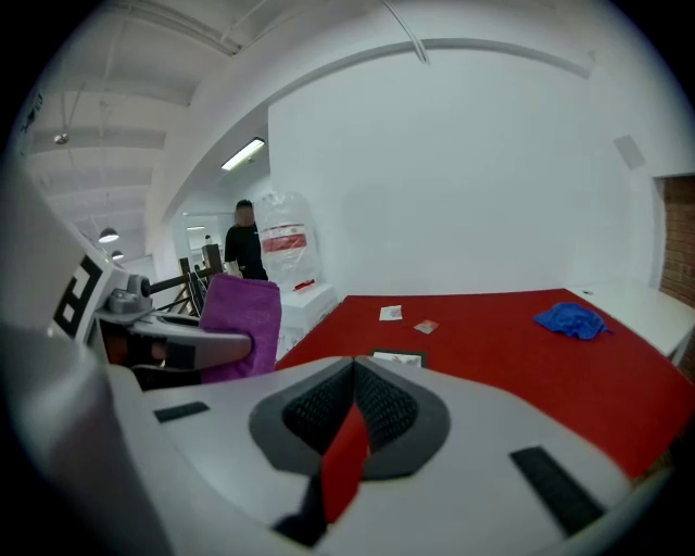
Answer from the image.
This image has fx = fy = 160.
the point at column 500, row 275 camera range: 61.0 cm
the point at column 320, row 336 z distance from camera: 56.3 cm
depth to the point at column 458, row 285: 69.5 cm
